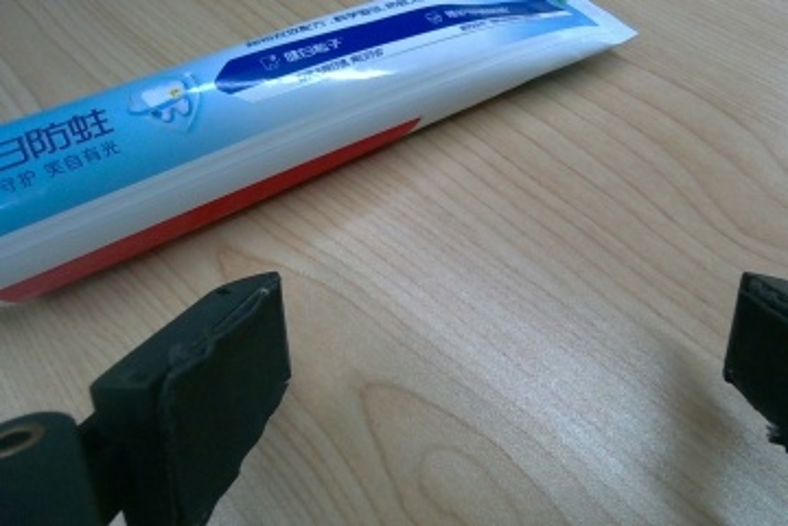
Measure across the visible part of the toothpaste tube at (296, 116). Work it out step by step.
Actual size ≈ 3.7 cm
Edges: (263, 36), (320, 174)
Size in the image = √((320 - 263)² + (174 - 36)²) = 149 px
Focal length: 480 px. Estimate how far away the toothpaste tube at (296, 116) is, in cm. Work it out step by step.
Distance from the camera = focal length · actual size / size in the image = 480 · 3.7 / 149 = 11.9 cm
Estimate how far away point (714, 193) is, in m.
0.132
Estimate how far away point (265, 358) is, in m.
0.079
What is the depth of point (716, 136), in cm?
14.2
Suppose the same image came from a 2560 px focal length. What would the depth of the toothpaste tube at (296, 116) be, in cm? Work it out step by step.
Distance from the camera = focal length · actual size / size in the image = 2560 · 3.7 / 149 = 63.6 cm
